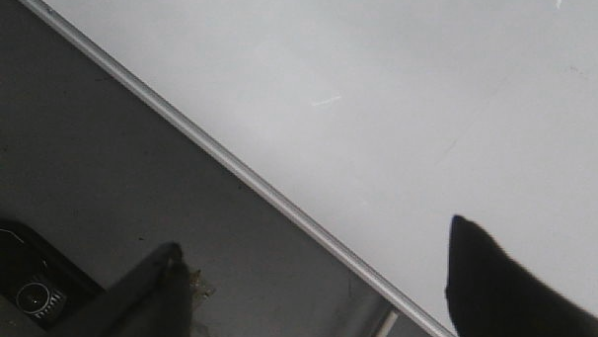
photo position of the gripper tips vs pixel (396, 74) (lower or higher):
Lower.
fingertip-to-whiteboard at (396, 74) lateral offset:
5.6 cm to the right.
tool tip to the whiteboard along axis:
25.4 cm.
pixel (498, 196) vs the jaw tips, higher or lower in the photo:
Higher.
